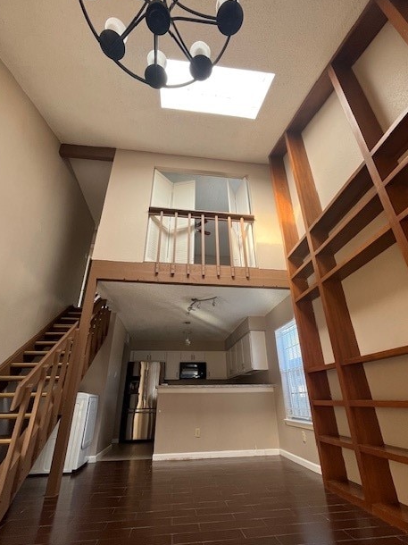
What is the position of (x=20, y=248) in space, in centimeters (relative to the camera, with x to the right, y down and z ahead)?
(-238, -30, 336)

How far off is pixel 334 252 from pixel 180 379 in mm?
5420

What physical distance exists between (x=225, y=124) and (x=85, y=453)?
5302 millimetres

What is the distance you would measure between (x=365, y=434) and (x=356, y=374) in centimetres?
48

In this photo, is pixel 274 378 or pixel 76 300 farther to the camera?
pixel 76 300

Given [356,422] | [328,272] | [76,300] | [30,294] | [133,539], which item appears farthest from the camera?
[76,300]

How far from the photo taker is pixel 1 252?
3.02 metres

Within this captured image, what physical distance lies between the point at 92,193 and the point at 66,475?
4.87m

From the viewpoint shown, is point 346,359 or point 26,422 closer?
point 346,359

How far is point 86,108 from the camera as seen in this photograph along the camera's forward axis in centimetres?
377

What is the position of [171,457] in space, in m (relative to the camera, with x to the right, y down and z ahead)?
(-0.50, 2.89, 3.97)

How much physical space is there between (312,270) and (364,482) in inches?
84.3

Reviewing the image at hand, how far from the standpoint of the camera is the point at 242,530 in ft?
5.82

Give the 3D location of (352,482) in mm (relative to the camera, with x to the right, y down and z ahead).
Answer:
(1456, 2055, 2463)

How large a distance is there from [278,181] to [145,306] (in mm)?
3105

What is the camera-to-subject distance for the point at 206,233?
499cm

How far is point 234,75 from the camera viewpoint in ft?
11.2

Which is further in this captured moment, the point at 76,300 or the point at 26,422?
the point at 76,300

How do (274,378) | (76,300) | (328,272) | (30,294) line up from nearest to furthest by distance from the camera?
(328,272) < (30,294) < (274,378) < (76,300)

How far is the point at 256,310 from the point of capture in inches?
182

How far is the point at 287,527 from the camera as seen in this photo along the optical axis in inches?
70.3

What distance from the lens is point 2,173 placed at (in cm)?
304

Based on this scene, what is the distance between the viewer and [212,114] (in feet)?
12.5
